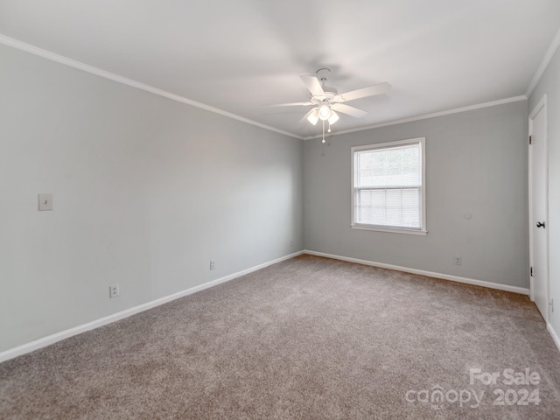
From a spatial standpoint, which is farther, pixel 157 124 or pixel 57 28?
pixel 157 124

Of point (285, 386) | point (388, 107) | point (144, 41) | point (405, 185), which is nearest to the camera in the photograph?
point (285, 386)

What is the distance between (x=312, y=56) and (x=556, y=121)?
210 centimetres

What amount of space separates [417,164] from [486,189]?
96cm

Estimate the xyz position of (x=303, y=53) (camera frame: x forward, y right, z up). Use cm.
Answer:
(219, 20, 134)

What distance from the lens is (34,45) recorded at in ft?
6.89

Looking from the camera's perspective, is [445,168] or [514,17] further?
[445,168]

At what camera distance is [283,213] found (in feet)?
16.1

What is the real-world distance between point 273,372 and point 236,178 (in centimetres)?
276

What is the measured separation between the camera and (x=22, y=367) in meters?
1.92

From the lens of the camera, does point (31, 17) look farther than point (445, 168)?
No

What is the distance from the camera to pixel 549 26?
1868 mm

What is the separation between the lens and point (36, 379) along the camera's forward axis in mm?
1799

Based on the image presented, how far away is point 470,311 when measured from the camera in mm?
2789

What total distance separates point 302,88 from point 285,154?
2070 millimetres

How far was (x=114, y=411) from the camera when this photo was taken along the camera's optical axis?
5.00 feet

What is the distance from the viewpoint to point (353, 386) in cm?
171

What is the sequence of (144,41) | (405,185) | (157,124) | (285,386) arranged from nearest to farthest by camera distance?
(285,386), (144,41), (157,124), (405,185)

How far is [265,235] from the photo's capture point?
14.8 feet

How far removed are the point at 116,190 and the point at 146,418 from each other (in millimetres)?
2054

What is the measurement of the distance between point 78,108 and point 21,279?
156 centimetres

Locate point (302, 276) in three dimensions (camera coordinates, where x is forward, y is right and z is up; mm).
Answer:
(4035, 353, -1046)

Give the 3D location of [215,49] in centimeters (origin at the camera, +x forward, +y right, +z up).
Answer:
(215, -54, 136)
